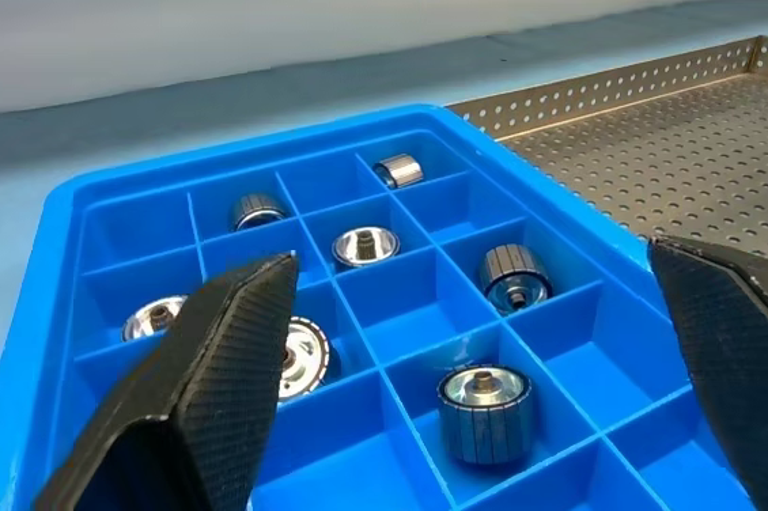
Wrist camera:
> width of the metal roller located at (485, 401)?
1.3 in
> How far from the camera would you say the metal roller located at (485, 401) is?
7.3 in
